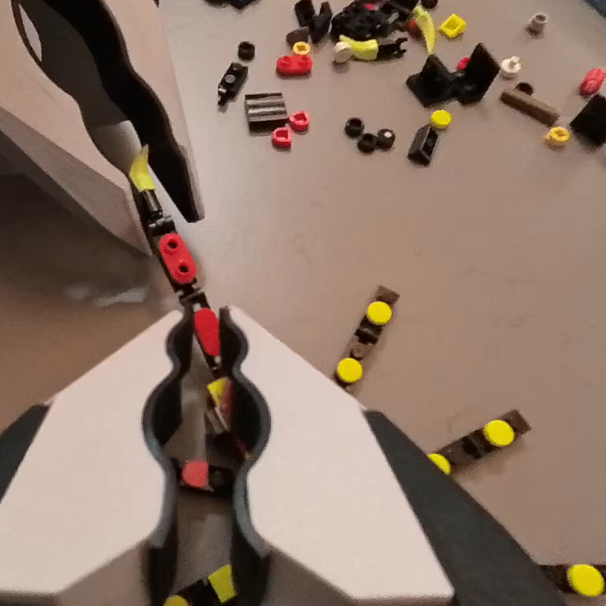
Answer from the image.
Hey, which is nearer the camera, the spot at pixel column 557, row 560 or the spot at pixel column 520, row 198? The spot at pixel column 557, row 560.
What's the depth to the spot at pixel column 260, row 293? About 18.7 centimeters.
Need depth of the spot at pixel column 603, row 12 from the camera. About 29.1 centimeters.
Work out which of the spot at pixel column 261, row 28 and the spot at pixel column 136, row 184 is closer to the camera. The spot at pixel column 136, row 184.
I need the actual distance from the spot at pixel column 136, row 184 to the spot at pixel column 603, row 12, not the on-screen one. About 25.1 centimeters.
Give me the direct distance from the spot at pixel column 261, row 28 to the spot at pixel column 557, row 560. About 24.3 centimeters.
